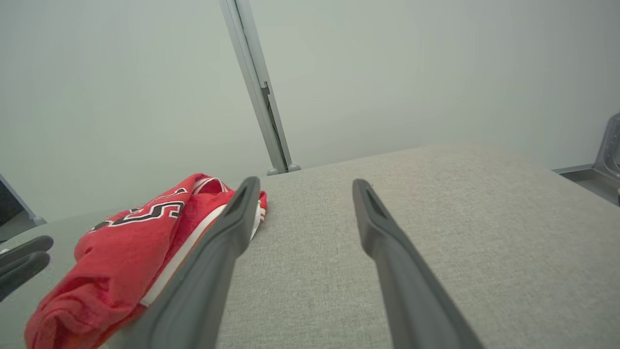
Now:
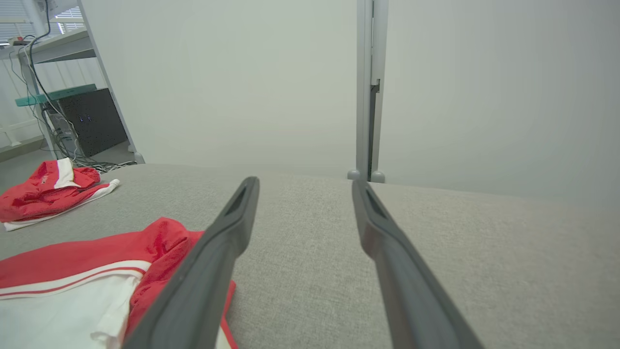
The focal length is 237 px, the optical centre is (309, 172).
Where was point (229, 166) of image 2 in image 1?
[147, 200]
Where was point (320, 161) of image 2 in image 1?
[238, 169]
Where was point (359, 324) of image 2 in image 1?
[252, 291]
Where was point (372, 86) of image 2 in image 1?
[262, 89]
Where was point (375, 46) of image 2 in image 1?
[253, 53]
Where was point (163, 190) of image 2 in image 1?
[62, 243]
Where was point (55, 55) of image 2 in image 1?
out of view
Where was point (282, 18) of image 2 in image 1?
[156, 41]
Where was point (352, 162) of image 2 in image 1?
[268, 161]
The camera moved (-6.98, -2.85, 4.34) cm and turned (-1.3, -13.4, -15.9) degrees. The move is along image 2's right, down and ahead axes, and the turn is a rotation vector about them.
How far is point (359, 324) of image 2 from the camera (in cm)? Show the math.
Same point in image 1: (252, 291)
Lens distortion: small
With the camera's turn undone = (252, 291) rotated by (1.3, 13.4, 15.9) degrees = (280, 268)
Shift in x = 280 - 359 = -79 px
Pixels from centre = 280 - 309 = -29 px
Depth = (focal length · move right - pixels from centre · move ahead) / shift = (237 · (-6.98) - (-29) · 4.34) / (-79) = (-1654.26 - (-125.86)) / (-79) = -1528.4 / (-79) = 19.3 cm
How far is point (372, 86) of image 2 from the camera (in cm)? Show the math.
Same point in image 1: (262, 89)
Lens distortion: small
With the camera's turn undone = (262, 89) rotated by (1.3, 13.4, 15.9) degrees = (342, 82)
Shift in x = 342 - 372 = -30 px
Pixels from centre = 342 - 309 = 33 px
Depth = (focal length · move right - pixels from centre · move ahead) / shift = (237 · (-6.98) - 33 · 4.34) / (-30) = (-1654.26 - 143.22) / (-30) = -1797.48 / (-30) = 59.9 cm
